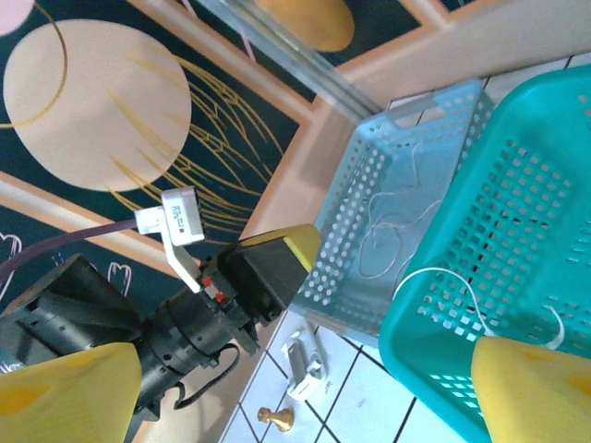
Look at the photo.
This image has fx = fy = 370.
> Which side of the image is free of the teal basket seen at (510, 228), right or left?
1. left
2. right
1. left
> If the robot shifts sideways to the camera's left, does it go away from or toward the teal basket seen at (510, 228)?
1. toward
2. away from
2. away from
